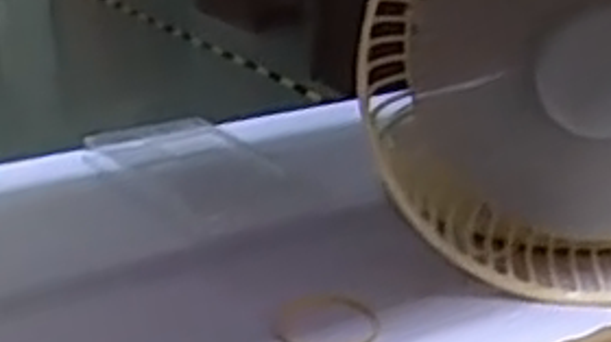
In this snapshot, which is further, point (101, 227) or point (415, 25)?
point (101, 227)

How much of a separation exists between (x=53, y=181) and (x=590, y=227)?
262 millimetres

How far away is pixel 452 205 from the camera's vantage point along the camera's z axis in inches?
21.56

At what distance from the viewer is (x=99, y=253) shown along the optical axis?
0.617 metres

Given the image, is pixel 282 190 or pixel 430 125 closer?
pixel 430 125

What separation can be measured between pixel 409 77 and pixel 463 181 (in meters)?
0.051

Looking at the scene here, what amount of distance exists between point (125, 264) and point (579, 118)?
0.237 metres

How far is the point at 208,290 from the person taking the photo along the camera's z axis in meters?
0.597

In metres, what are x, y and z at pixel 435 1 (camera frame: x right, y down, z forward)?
(0.054, -0.071, 0.519)

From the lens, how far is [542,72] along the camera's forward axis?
1.650 ft

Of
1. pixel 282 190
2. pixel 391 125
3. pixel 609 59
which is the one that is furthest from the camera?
pixel 282 190

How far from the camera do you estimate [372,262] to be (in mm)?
566

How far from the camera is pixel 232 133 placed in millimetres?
685

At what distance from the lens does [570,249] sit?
0.560 m

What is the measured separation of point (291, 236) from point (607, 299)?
14.9 centimetres

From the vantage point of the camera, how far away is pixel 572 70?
49.5cm

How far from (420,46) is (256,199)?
0.397 feet

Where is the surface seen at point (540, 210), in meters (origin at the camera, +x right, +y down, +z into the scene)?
(0.104, 0.017, 0.554)

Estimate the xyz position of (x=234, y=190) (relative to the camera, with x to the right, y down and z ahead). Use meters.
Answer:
(-0.034, 0.009, 0.606)

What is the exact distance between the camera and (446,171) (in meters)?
0.542

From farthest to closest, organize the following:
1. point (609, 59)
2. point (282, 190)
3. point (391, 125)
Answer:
point (282, 190)
point (391, 125)
point (609, 59)

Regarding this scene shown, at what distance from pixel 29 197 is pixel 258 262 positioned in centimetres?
12.4

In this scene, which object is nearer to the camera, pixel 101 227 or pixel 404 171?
pixel 404 171
